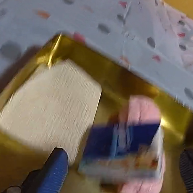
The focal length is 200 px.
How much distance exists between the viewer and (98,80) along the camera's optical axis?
0.897ft

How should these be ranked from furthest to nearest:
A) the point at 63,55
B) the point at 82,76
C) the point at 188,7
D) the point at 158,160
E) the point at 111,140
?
1. the point at 188,7
2. the point at 63,55
3. the point at 82,76
4. the point at 111,140
5. the point at 158,160

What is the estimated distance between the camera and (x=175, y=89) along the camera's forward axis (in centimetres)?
38.6

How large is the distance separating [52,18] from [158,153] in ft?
0.93

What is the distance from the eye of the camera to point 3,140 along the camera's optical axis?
18.1 cm

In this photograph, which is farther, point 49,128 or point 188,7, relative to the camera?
point 188,7

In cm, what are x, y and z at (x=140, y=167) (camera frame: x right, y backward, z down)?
(3.6, -15.9, 5.9)

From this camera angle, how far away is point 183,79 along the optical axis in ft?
1.43

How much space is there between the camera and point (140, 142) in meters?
0.17

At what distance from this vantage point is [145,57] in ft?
1.33

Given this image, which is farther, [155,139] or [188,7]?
[188,7]

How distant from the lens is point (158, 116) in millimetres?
245

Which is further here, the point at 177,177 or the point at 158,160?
the point at 177,177

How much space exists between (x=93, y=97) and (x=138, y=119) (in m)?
0.06

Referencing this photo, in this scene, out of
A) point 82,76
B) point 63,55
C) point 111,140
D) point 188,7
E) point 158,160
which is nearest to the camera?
point 158,160

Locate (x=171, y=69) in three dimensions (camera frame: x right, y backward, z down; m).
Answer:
(0.168, -0.433, -0.062)

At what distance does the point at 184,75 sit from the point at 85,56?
29.3 centimetres

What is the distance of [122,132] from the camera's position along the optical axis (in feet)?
0.62

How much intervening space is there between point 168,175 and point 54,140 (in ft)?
0.53

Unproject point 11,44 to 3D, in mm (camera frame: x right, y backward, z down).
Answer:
(-120, -258, -71)

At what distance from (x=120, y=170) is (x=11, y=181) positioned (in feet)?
0.33

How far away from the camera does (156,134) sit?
0.17 meters

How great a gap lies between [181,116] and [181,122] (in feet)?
0.04
